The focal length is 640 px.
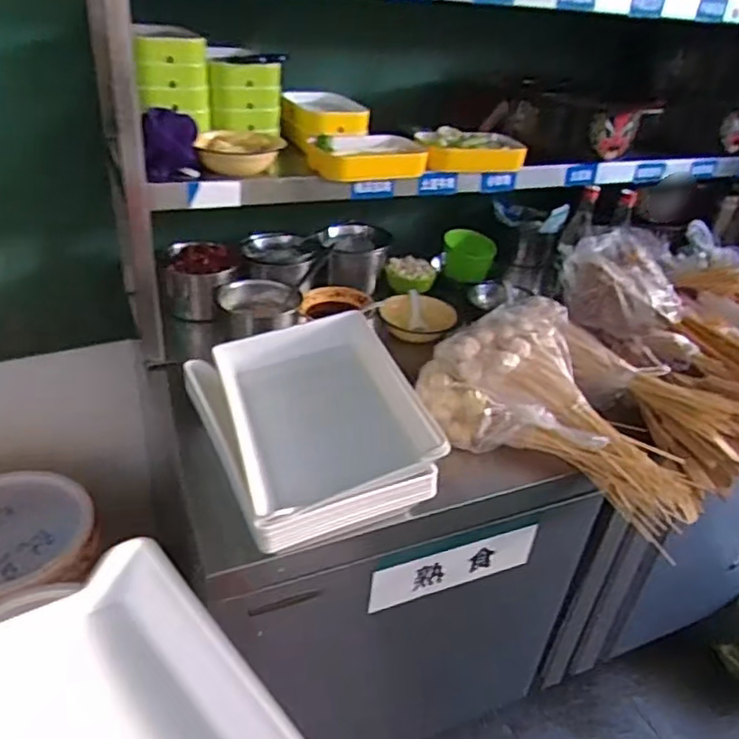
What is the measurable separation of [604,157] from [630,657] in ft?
4.22

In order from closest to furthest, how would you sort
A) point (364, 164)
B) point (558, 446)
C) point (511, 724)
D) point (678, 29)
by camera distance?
point (558, 446), point (364, 164), point (678, 29), point (511, 724)

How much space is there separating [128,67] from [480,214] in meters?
0.99

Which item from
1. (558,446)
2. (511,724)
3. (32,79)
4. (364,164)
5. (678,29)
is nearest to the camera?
(558,446)

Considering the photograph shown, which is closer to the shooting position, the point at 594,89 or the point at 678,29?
the point at 678,29

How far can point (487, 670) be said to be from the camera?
1.43 metres

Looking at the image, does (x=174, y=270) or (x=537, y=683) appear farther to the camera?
(x=537, y=683)

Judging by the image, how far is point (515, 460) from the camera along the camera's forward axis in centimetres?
101.9

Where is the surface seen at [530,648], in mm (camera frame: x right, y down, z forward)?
(350, 605, 1387)

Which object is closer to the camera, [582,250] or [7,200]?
[582,250]

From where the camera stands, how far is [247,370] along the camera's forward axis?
1023 mm

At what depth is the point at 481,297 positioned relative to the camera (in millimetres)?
1391

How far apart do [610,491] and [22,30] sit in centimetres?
126.2

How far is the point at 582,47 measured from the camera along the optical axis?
5.320ft

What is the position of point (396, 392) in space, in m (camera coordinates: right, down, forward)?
(0.037, 0.032, 0.875)

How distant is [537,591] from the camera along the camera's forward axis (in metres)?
1.35

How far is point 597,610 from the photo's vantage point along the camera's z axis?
1339 millimetres

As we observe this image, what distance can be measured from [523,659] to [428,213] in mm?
1048

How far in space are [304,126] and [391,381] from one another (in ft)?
1.96

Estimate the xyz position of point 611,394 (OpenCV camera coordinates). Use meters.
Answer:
(0.404, 0.042, 1.069)

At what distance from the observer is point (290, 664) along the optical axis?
1.37 m

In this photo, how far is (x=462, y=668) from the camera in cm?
143.7

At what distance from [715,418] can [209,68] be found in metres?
1.00
